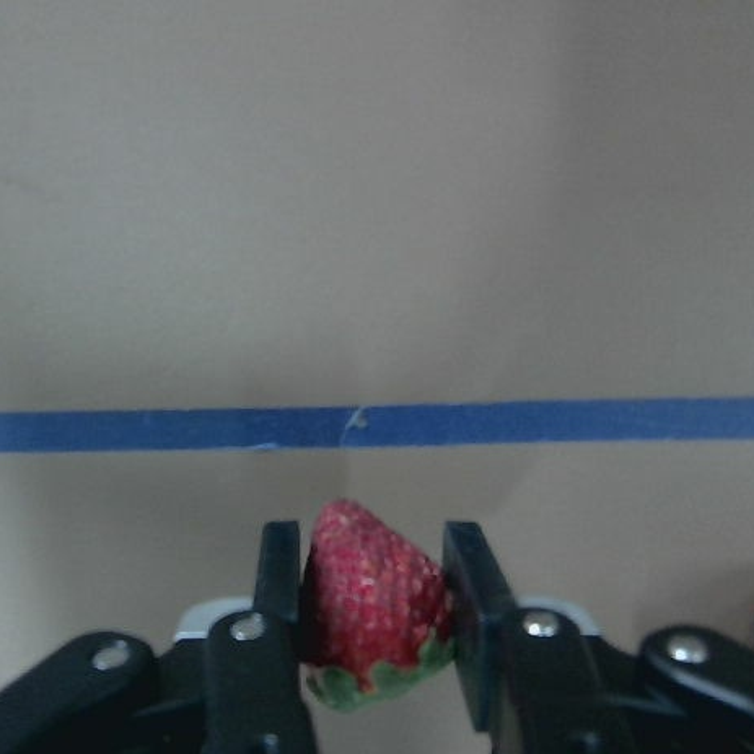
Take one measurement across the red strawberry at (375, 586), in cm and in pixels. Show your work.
Physical size ≈ 3.4 cm
Endpoints: (373, 516), (379, 698)
Size in pixels = √((379 - 373)² + (698 - 516)²) = 182 px
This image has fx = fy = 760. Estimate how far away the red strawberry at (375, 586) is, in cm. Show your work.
Distance from the camera = focal length × physical size / size in pixels = 760 × 3.4 / 182 = 14.2 cm
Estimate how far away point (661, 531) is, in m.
0.174
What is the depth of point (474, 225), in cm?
15.4
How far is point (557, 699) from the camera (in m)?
0.090
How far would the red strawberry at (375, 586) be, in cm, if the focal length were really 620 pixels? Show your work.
Distance from the camera = focal length × physical size / size in pixels = 620 × 3.4 / 182 = 11.6 cm
